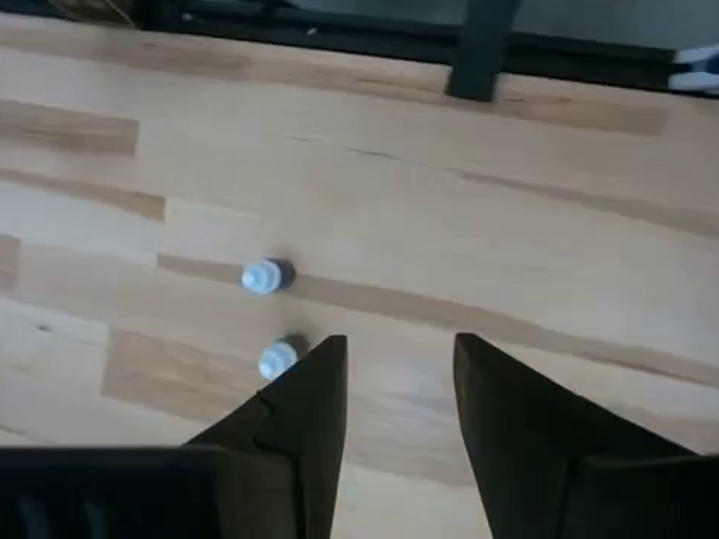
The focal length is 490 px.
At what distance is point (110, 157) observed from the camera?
31.3 centimetres

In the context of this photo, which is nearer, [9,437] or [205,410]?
[205,410]

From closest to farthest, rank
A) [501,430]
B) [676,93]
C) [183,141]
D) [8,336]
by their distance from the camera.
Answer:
[501,430] < [676,93] < [183,141] < [8,336]

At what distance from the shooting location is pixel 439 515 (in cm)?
27.8

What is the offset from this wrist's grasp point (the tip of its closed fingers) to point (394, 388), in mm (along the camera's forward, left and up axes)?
(174, -10, -49)

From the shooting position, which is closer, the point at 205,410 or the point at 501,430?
the point at 501,430

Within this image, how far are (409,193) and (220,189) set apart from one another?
0.118 meters

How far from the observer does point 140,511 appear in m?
0.036

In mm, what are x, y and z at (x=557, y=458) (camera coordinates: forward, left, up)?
(61, -25, -24)

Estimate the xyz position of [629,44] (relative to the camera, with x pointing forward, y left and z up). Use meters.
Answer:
(0.254, -0.143, 0.119)

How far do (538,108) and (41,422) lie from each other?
0.373 m

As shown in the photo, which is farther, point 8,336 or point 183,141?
point 8,336

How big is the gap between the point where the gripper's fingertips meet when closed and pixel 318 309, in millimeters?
185

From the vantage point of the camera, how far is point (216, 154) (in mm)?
301

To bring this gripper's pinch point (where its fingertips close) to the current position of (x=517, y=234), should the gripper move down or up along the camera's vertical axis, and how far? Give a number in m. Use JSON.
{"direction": "up", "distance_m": 0.039}

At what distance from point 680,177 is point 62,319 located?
0.381m

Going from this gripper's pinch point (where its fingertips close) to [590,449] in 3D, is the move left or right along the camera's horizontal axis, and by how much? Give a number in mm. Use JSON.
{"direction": "right", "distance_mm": 18}

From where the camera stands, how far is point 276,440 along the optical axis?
0.201 feet

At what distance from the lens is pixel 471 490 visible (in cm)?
27.4

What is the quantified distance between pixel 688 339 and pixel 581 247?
7.3 cm

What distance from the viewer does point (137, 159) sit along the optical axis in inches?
12.20

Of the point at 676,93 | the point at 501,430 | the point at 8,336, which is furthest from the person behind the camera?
the point at 8,336

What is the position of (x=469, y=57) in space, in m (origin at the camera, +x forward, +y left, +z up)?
(0.266, -0.060, 0.116)

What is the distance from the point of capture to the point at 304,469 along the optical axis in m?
0.062

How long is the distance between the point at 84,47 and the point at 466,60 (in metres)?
0.242

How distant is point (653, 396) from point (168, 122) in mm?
325

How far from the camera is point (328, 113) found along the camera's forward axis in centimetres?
28.7
